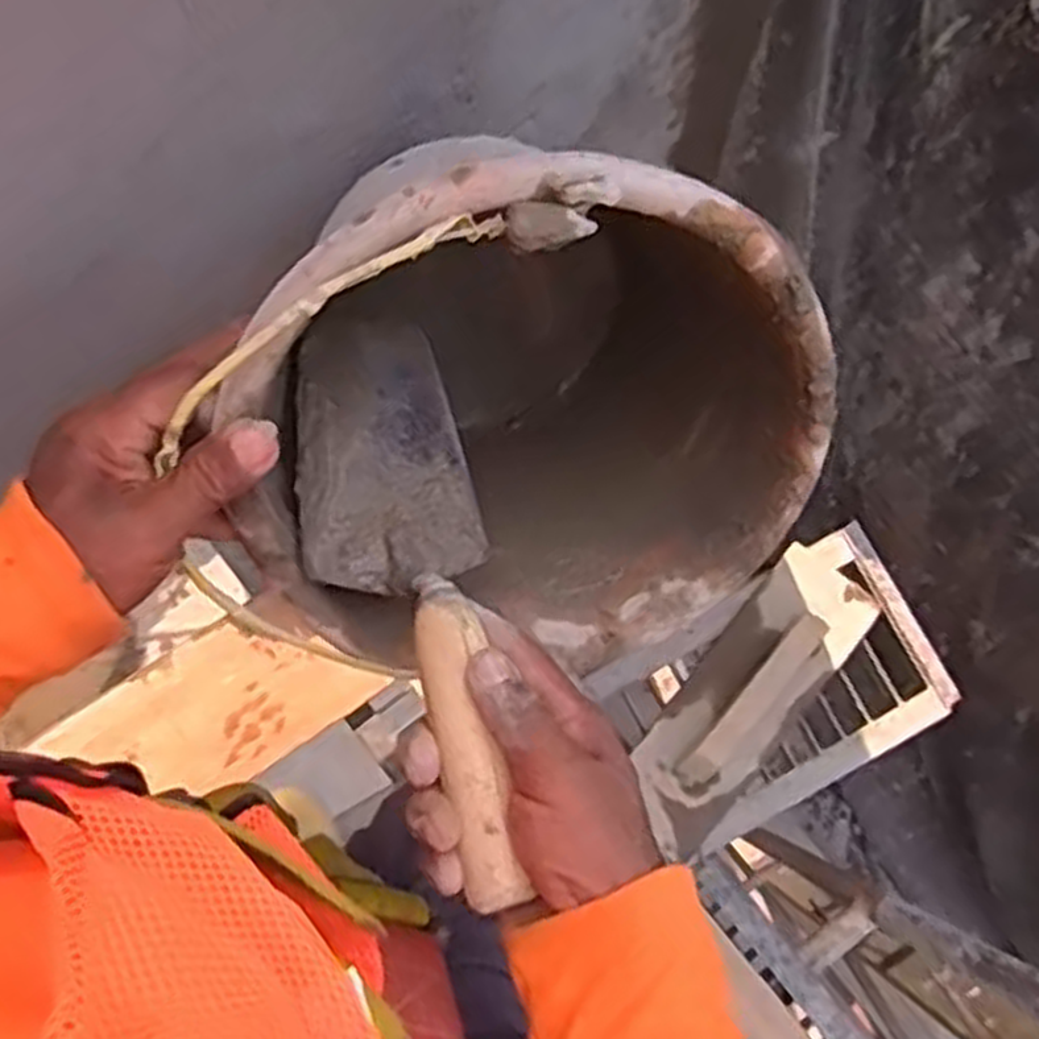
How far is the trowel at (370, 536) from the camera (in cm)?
46.6
